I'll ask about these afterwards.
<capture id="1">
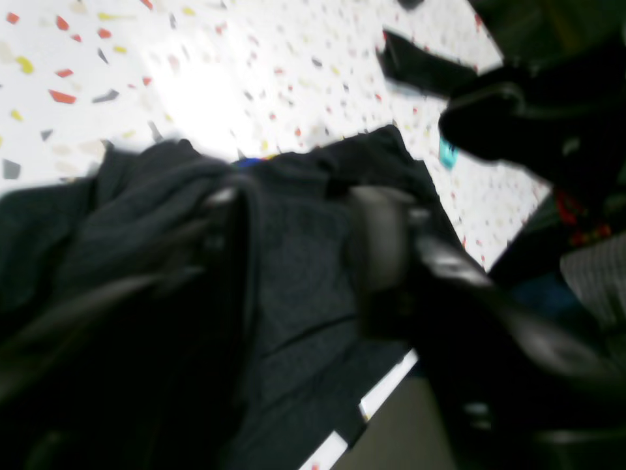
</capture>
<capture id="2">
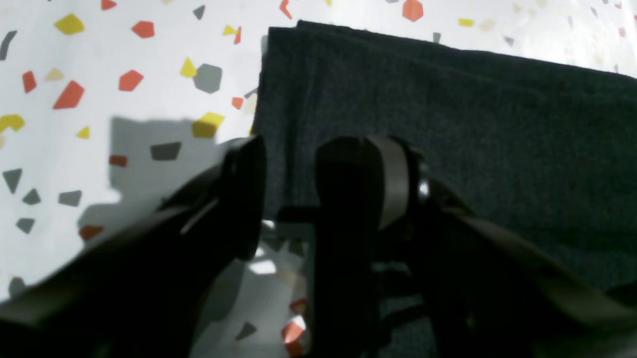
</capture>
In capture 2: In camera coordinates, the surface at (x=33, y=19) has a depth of 13.1 cm.
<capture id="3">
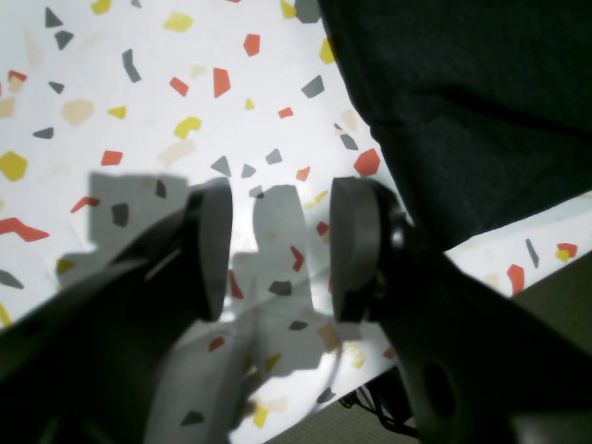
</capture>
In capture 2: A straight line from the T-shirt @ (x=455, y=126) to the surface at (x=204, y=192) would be 12.2 cm long.
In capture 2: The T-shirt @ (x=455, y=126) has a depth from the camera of 14.4 cm.
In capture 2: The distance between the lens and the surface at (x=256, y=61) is 14.0 cm.
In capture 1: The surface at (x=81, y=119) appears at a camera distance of 21.9 cm.
